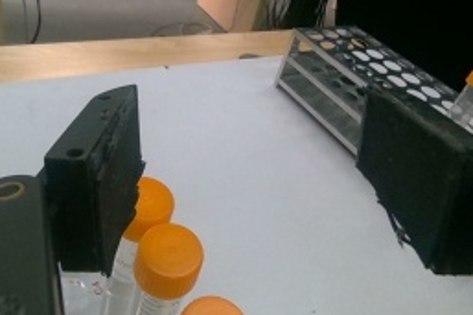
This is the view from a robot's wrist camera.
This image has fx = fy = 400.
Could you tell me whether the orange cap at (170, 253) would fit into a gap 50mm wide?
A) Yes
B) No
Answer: A
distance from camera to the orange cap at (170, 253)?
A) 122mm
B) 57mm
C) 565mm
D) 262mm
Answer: A
